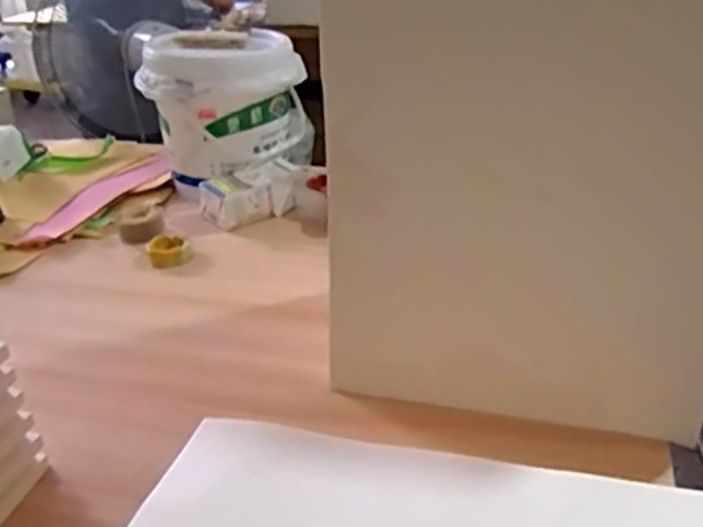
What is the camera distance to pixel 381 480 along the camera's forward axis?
49.9 cm

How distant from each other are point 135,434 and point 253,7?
223.6cm

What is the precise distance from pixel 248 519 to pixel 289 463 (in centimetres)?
5.1

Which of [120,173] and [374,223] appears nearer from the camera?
[374,223]

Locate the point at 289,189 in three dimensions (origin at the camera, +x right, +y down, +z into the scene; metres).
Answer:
(-0.102, -0.121, 1.205)

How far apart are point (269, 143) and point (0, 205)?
1.417ft

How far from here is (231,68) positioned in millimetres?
1154

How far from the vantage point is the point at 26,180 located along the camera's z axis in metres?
1.259

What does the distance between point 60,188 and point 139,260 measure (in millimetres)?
303

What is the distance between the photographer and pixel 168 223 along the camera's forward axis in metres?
1.172

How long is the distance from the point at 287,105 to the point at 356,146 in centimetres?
56.0

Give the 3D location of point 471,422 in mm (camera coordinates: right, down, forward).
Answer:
(126, 167, 771)

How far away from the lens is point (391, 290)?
76.5 cm

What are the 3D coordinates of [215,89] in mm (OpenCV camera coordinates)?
(-213, -272, 1154)

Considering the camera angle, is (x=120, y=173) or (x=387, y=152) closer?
(x=387, y=152)

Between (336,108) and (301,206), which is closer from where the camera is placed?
(336,108)

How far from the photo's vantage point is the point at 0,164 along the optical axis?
1274 mm

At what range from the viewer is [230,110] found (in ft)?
3.850

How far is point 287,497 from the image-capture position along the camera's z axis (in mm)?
487

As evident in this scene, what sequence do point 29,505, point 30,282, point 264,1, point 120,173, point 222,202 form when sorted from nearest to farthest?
point 29,505 → point 30,282 → point 222,202 → point 120,173 → point 264,1

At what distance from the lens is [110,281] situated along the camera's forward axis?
1024mm

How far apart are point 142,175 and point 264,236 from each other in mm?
284

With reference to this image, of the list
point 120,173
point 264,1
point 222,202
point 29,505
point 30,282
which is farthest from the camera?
point 264,1
